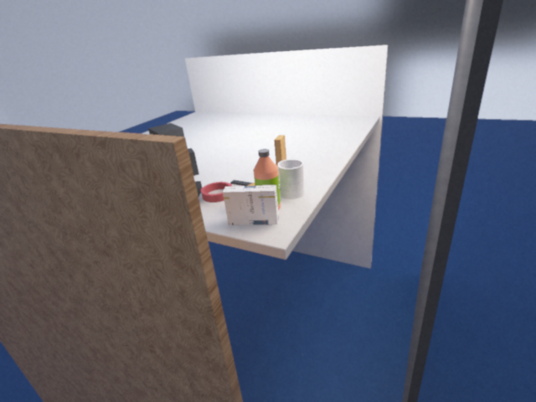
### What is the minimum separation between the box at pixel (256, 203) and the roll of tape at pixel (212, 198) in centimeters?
11.2

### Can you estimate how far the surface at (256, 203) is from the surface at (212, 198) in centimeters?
20.4

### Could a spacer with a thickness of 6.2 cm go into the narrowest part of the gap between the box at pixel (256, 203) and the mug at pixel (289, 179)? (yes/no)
Yes.

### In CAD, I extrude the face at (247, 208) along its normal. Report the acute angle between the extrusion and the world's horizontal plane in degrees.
0

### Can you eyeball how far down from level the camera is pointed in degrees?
28

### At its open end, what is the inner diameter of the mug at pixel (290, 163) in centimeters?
6.5

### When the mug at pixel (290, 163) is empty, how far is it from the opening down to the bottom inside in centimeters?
8.8

